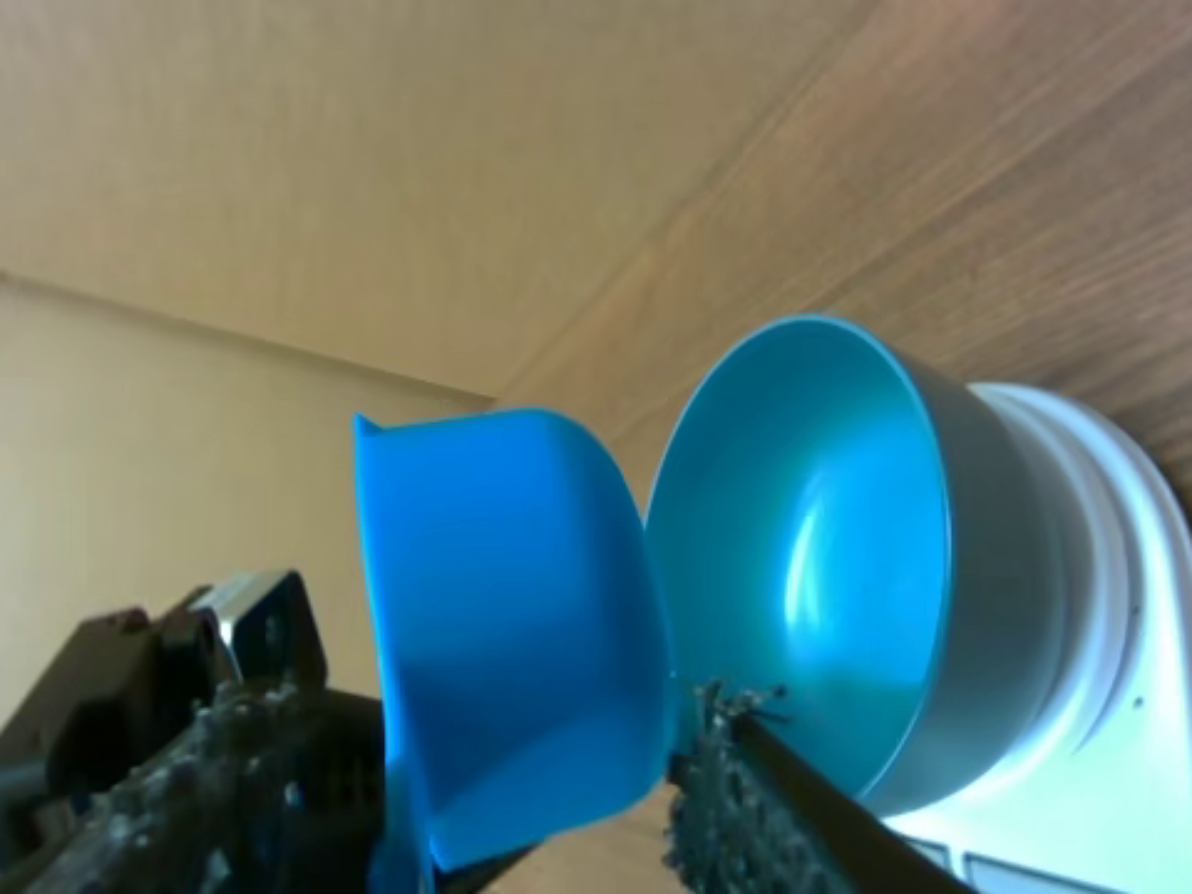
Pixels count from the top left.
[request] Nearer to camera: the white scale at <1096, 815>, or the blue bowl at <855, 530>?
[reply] the white scale
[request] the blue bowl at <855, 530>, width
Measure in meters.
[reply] roughly 0.158 m
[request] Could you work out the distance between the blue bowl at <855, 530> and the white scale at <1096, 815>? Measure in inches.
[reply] roughly 4.6 in
